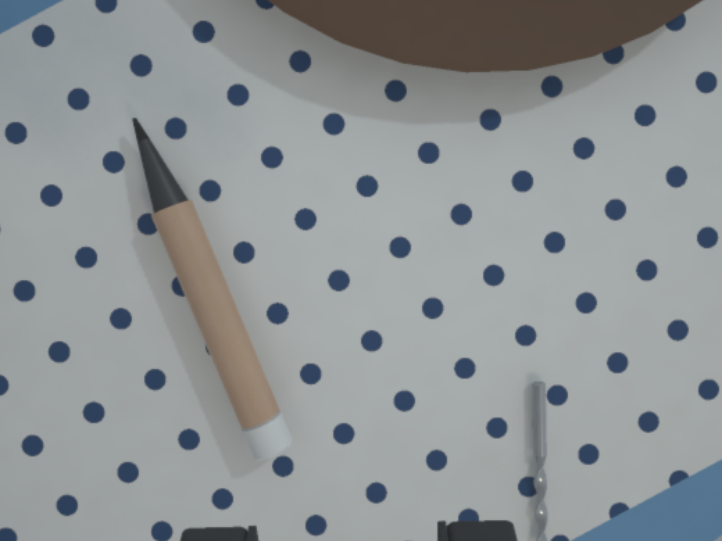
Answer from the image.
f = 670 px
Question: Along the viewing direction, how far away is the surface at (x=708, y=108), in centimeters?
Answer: 24.4 cm

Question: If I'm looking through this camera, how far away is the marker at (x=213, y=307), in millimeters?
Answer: 231 mm

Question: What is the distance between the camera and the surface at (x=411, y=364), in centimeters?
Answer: 25.0 cm

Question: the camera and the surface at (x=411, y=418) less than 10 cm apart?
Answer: Nope

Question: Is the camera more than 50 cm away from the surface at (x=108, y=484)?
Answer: Nope

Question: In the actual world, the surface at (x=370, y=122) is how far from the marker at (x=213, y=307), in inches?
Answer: 3.4 in

